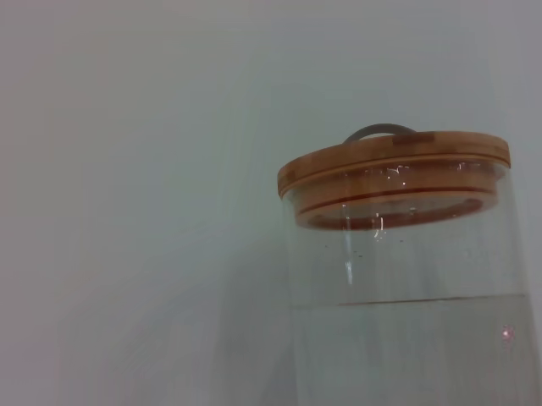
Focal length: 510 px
<question>how far away is the surface at x=343, y=85 from the camera in this shot
Report lengths in millimetres.</question>
<answer>490 millimeters</answer>
<question>how far away is the surface at x=262, y=296 from the camera in this shot
Report lengths in millimetres.</question>
<answer>430 millimeters</answer>
<question>how far away is the surface at x=514, y=17 from the camera in this shot
Report lengths in millimetres.</question>
<answer>534 millimeters</answer>
<question>how far away is the surface at x=434, y=117 from the camera in this shot
Report lengths in millimetres.</question>
<answer>495 millimeters</answer>
<question>how far away is the surface at x=235, y=40 from the camera in this shot
Report lengths in millimetres.</question>
<answer>490 millimeters</answer>
<question>how far away is the surface at x=171, y=95 from the camera in this shot
Report lengths in millimetres.</question>
<answer>468 millimeters</answer>
